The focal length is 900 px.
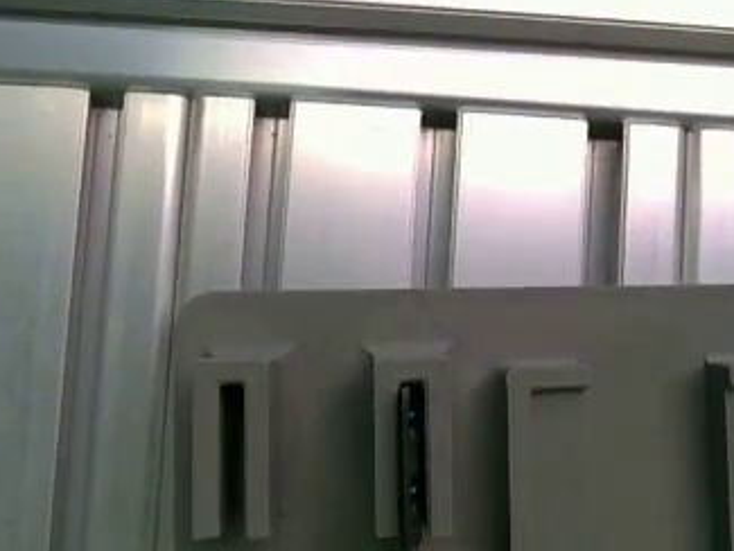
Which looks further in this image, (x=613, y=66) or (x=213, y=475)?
(x=613, y=66)

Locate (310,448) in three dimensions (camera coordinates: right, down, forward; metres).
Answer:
(-0.013, 0.038, 0.201)

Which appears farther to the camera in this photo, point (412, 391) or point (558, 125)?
point (558, 125)

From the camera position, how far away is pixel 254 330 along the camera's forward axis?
0.662ft

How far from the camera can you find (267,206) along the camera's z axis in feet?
0.691

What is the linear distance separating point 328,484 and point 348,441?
0.011m

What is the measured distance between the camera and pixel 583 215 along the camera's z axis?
21.1 centimetres

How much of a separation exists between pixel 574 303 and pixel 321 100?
0.075 meters

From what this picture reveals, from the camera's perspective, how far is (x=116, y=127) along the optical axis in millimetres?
211

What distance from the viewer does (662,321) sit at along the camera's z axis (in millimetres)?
203

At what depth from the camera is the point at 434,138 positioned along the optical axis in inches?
8.39

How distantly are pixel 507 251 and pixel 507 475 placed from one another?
51mm

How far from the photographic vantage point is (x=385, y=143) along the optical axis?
0.689 feet

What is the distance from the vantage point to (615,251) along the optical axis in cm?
21.2

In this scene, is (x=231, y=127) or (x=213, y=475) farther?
(x=231, y=127)

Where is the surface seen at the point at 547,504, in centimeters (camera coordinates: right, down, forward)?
(3.8, 4.9, 19.2)

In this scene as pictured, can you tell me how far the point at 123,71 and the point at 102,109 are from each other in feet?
0.034

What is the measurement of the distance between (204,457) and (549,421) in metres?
0.073

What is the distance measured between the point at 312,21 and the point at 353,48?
1.2 cm

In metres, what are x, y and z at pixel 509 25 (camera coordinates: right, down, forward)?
(0.034, -0.059, 0.212)

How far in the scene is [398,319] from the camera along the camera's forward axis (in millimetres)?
202
